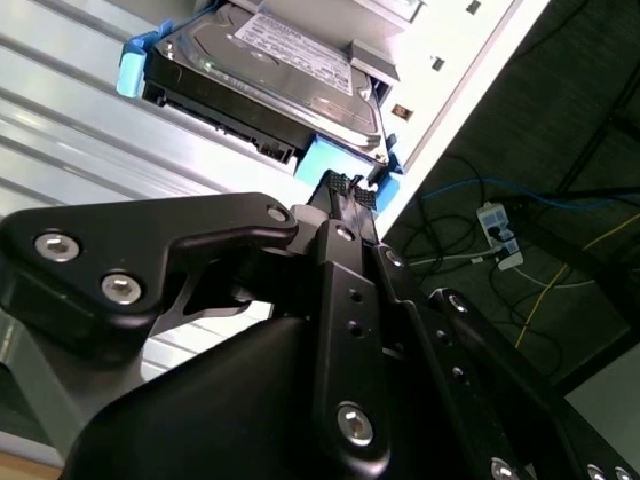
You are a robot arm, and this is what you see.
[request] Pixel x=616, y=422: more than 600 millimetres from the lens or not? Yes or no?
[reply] Yes.
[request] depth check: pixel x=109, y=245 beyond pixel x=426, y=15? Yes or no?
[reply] No.
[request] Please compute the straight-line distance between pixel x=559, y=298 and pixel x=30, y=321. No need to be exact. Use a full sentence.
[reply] The distance separating pixel x=559, y=298 and pixel x=30, y=321 is roughly 1601 millimetres.
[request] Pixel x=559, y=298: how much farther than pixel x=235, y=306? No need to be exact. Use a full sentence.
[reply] Pixel x=559, y=298 is farther from the camera than pixel x=235, y=306 by 1328 millimetres.
